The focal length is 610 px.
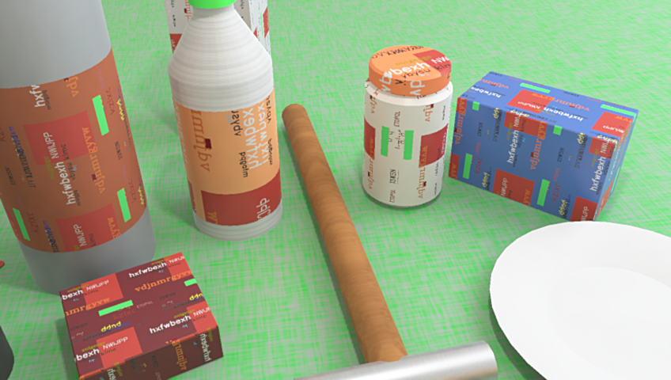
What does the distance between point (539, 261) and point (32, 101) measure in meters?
0.33

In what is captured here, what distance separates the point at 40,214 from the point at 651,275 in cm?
40.1

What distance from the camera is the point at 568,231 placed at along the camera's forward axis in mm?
446

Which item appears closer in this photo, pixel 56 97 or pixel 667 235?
pixel 56 97

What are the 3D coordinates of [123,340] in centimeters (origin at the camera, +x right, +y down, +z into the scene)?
(-12.0, 8.5, 34.7)

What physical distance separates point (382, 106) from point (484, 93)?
0.10 metres

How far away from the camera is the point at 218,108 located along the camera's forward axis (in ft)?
1.30

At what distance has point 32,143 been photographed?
0.34 m

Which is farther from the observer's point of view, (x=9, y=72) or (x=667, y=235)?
(x=667, y=235)

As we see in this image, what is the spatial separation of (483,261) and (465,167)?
100 mm

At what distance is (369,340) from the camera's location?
0.35 metres

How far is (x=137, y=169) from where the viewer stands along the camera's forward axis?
41.2cm

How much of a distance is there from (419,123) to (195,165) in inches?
6.40

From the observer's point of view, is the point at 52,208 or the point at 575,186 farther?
the point at 575,186

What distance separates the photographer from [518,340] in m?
0.36

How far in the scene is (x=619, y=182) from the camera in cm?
52.0

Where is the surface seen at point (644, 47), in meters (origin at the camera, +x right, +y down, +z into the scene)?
(0.379, -0.174, 0.754)

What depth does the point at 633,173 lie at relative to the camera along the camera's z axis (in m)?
0.53

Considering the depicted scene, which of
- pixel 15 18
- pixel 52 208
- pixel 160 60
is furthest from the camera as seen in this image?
pixel 160 60

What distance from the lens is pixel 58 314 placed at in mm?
402

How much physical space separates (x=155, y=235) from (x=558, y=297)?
11.54 inches

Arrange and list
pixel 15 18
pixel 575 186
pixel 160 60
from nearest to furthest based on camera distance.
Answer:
pixel 15 18 → pixel 575 186 → pixel 160 60

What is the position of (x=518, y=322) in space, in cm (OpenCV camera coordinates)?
(11.3, 8.1, 37.7)
